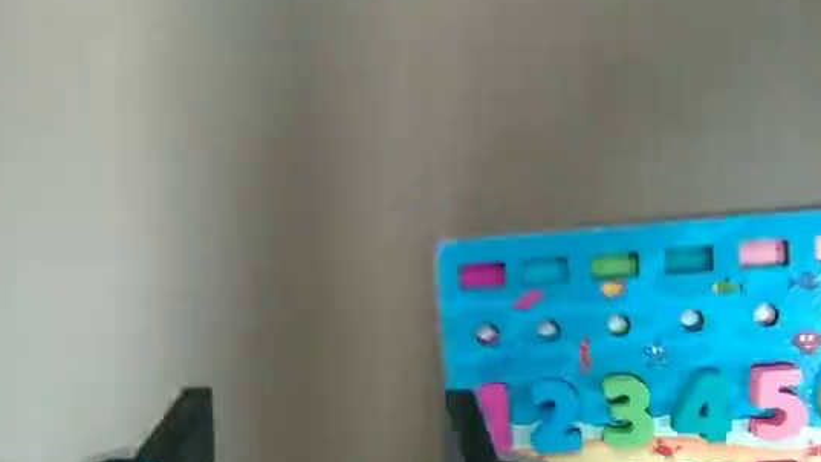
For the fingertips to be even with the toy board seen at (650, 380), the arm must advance 16 cm.
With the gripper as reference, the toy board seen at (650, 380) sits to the right.
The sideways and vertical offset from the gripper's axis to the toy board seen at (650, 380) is 16 cm to the right and 6 cm down.
